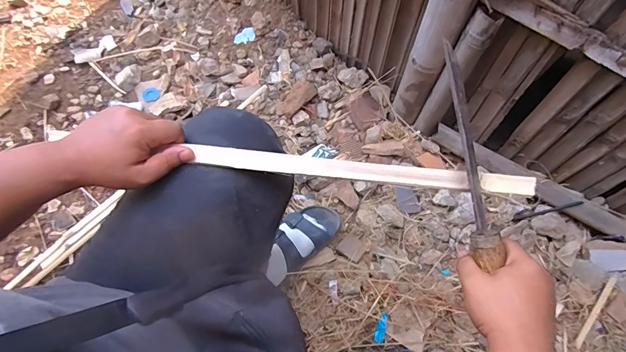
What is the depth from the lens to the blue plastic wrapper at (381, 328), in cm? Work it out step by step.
Opposite edges: (383, 313), (377, 343)
Real size parallel to the image plane: about 6.5 cm
Size in the image = sqrt((383 - 377)^2 + (343 - 313)^2) = 31 px
Focal length: about 340 px
Depth = focal length * real size / size in the image = 340 * 6.5 / 31 = 71.3 cm
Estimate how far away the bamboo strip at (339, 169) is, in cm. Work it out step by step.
Opposite edges: (195, 154), (534, 187)
Real size parallel to the image plane: about 39.8 cm
Size in the image = sqrt((534 - 195)^2 + (187 - 154)^2) = 341 px
Depth = focal length * real size / size in the image = 340 * 39.8 / 341 = 39.7 cm
